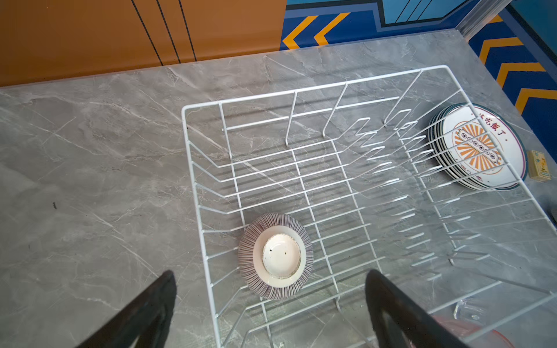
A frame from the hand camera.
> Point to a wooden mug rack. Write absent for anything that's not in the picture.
absent
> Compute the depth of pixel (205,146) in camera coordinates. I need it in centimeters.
about 36.4 cm
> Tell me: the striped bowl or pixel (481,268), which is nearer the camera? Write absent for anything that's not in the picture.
the striped bowl
